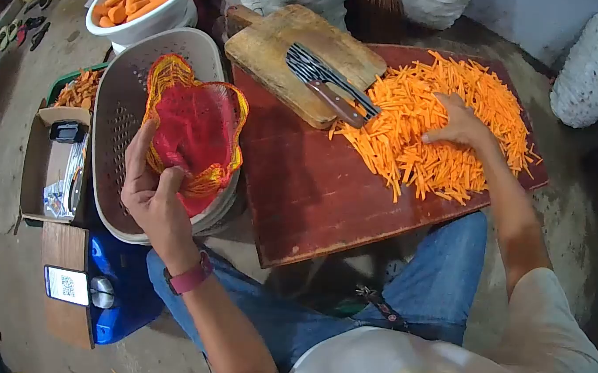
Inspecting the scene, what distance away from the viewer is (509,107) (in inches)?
21.22

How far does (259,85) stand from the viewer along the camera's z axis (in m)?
0.51

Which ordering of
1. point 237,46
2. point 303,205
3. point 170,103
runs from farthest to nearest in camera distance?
point 237,46 > point 303,205 > point 170,103

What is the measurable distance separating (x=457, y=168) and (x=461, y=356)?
388 mm

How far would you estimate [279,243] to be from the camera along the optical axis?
0.44m

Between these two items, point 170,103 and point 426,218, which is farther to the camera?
point 426,218

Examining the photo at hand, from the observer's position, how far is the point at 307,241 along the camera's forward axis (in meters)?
0.45

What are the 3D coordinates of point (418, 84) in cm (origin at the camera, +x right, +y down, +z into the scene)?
(25.9, -23.1, 52.6)

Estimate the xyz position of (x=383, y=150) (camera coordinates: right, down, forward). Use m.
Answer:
(0.156, -0.069, 0.485)

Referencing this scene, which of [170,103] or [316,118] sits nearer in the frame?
[170,103]

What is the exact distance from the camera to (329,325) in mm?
442

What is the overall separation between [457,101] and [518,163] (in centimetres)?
30.1

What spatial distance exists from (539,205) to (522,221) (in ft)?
4.09

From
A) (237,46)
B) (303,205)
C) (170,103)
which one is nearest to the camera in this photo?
(170,103)

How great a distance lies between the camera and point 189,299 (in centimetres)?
31.6

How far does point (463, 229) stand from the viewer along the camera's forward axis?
19.94 inches

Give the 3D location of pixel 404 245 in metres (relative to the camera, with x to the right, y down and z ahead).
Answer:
(0.403, 0.228, 0.965)

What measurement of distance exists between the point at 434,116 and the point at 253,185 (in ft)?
1.26

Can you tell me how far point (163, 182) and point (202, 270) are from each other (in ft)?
0.41

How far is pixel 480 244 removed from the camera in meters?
0.49

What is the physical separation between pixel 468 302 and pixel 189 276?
51.8 centimetres

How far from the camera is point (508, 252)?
32.4 centimetres
